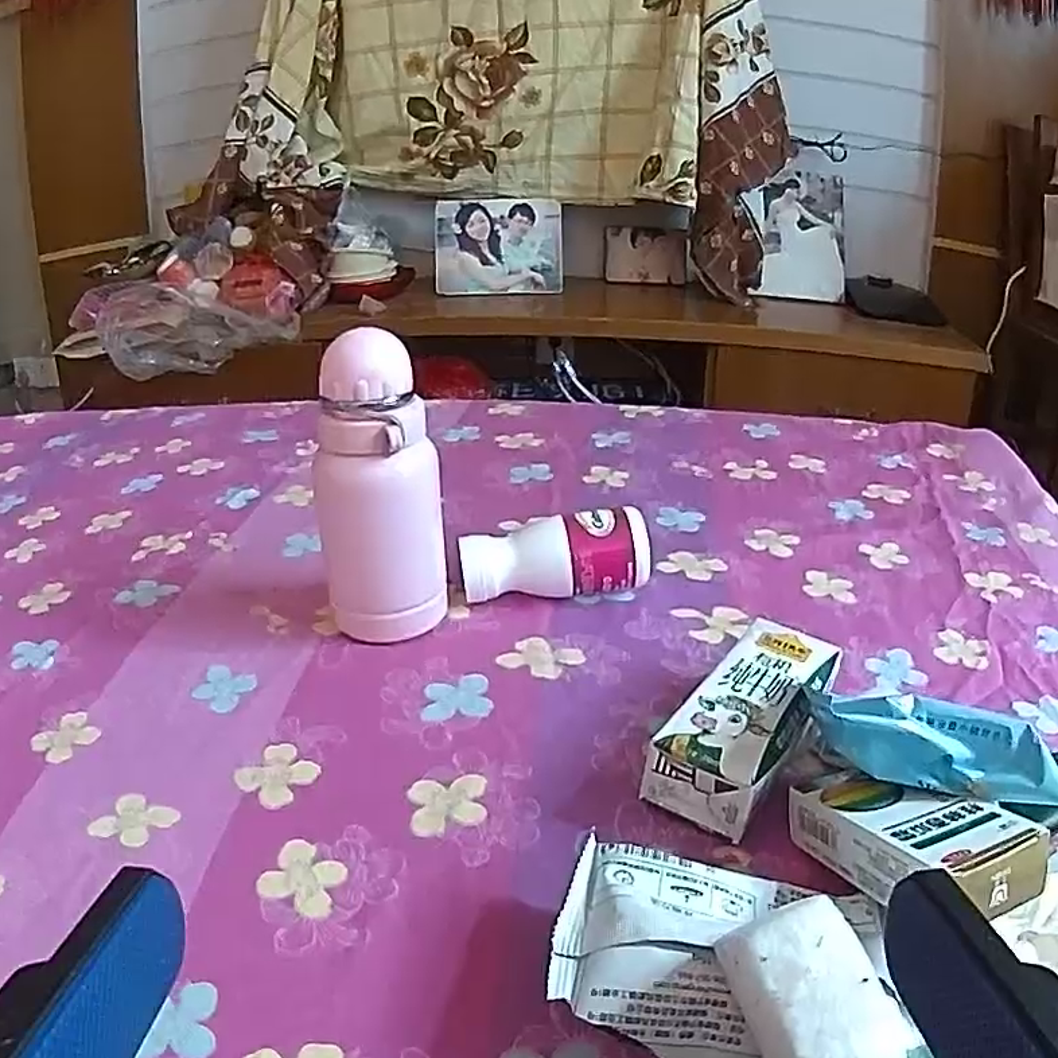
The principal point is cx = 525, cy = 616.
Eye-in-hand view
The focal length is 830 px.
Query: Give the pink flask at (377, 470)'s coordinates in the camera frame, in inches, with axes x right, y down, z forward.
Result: (-2.9, -3.3, 15.8)
